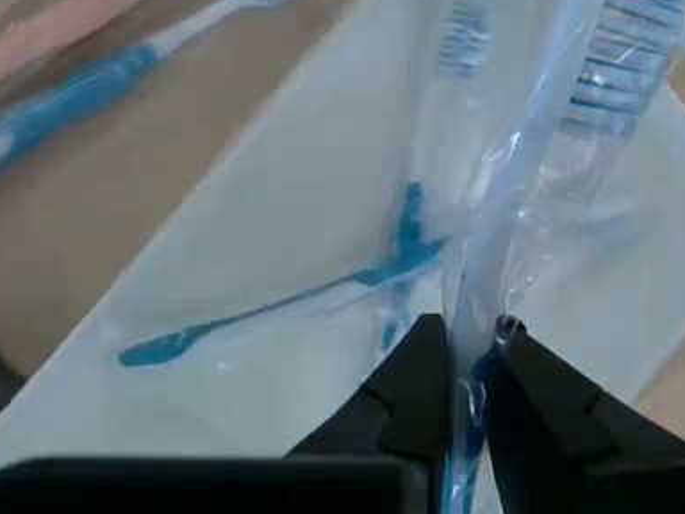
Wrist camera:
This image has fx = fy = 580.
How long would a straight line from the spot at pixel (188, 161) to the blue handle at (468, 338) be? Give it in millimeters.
130 mm

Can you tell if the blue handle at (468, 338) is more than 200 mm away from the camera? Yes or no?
No

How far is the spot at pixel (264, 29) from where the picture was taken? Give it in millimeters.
189 mm

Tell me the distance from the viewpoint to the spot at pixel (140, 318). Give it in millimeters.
205 mm

